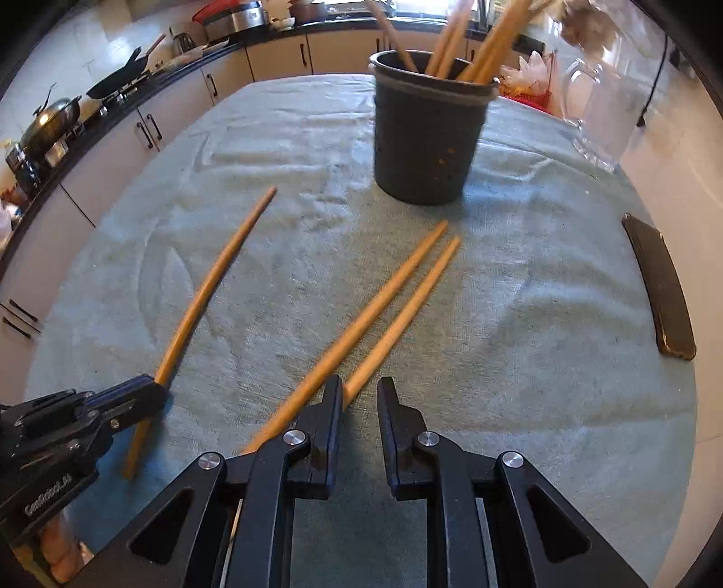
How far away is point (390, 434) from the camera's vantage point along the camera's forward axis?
0.084 m

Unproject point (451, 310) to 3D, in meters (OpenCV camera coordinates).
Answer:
(0.053, -0.001, 0.148)

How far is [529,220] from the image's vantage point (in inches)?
6.99

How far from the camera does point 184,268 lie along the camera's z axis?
0.173 meters

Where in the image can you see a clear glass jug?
(600, 103)

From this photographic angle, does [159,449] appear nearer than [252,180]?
Yes

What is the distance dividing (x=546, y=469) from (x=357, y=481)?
0.331 feet

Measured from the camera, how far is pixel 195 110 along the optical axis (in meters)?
0.801

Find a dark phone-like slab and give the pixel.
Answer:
(659, 289)

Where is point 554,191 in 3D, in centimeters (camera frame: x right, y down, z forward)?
(18.8, -11.5, 19.5)

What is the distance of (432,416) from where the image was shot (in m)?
0.124

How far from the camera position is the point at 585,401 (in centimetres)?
11.7

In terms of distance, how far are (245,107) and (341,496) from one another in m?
0.472

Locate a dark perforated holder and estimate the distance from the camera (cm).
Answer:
[424,144], 13.9 cm

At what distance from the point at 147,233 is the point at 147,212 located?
4.1 cm

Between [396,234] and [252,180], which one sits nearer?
[396,234]

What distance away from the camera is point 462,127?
12.6cm

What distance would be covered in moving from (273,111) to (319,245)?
0.271 m

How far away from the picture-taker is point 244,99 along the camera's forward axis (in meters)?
0.336
